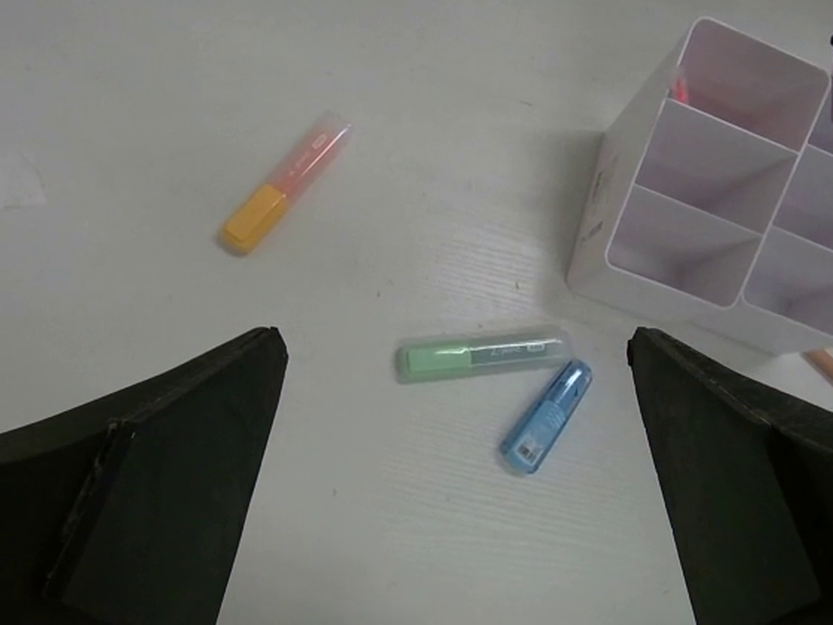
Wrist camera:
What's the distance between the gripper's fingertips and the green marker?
approximately 9.0 in

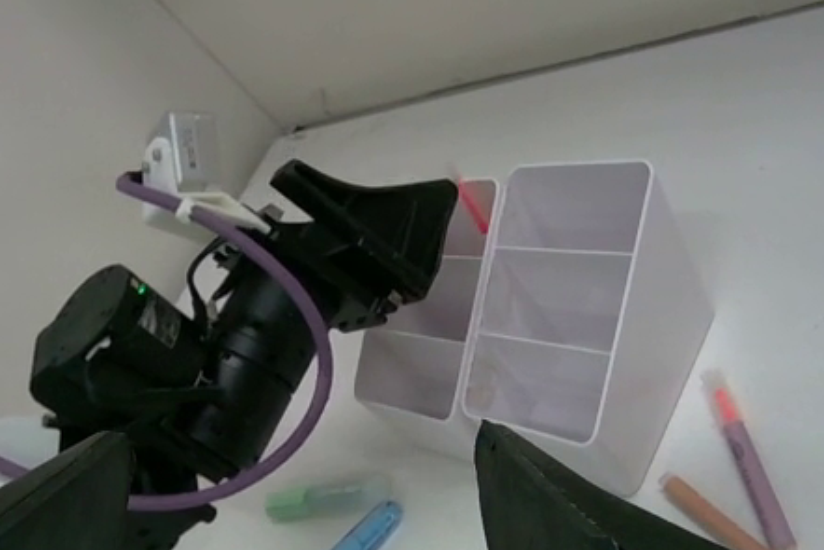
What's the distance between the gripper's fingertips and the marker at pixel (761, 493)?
approximately 13.3 in

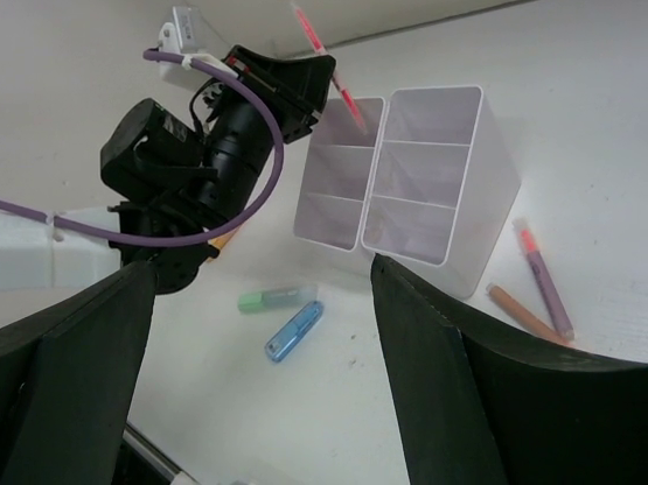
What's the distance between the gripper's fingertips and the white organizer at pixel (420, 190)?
approximately 15.1 in

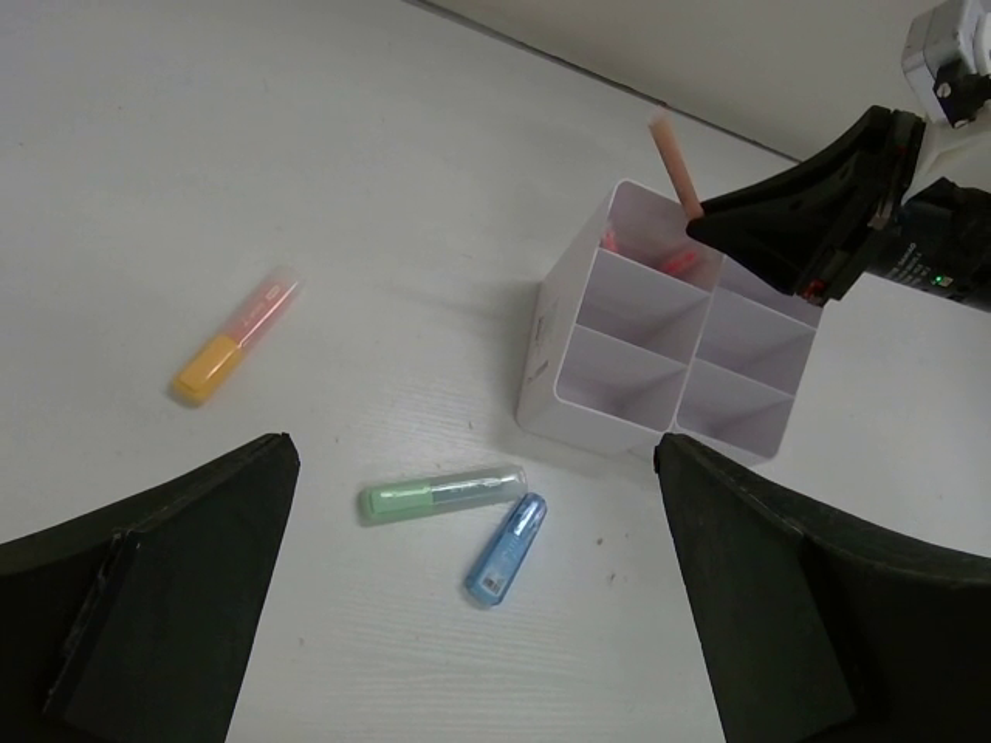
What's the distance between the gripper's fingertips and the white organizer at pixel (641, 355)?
approximately 11.7 in

